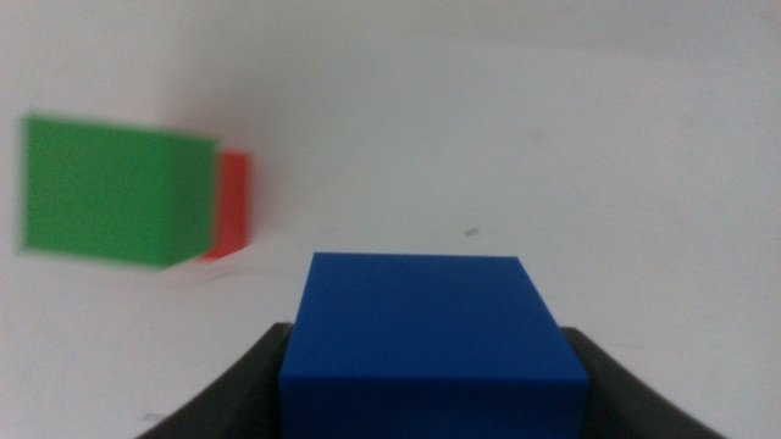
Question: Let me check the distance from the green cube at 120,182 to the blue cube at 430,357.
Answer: 125 millimetres

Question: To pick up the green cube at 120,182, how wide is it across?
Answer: 44 millimetres

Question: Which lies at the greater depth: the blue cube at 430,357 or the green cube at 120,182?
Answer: The green cube

